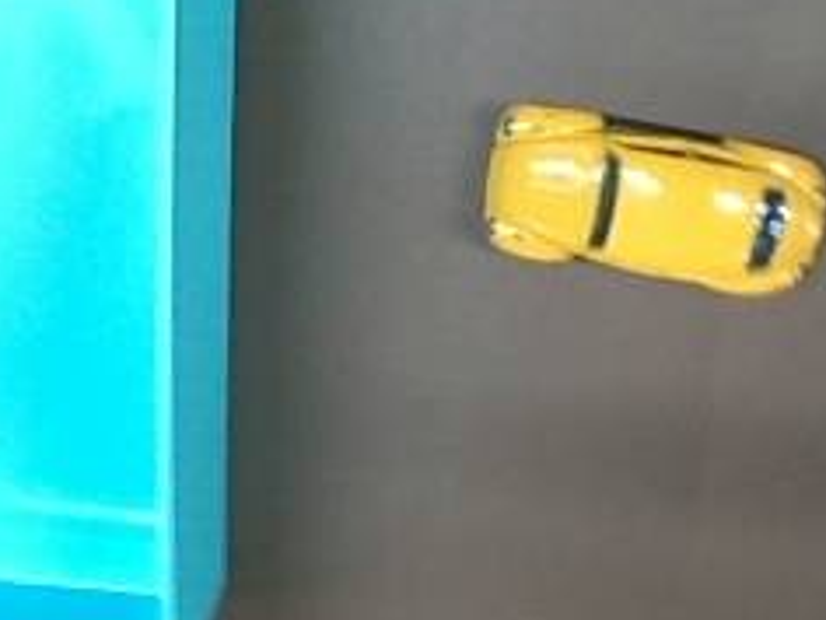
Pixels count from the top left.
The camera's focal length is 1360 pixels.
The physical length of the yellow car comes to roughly 10cm.
